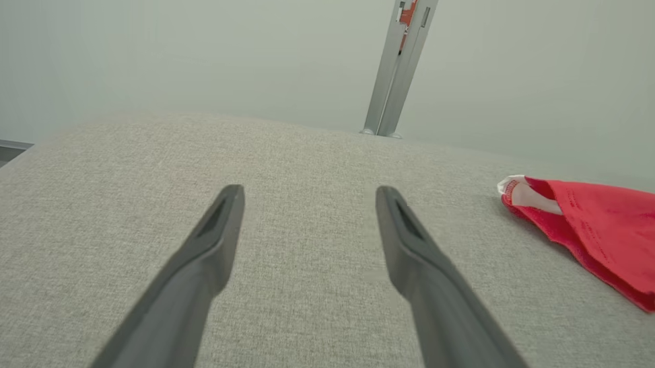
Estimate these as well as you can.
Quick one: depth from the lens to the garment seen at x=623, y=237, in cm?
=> 28.8
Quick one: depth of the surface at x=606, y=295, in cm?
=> 25.7
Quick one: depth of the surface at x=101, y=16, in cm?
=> 60.9
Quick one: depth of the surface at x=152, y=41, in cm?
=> 64.0
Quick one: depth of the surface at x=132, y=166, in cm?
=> 29.4
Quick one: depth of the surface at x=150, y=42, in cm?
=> 63.9
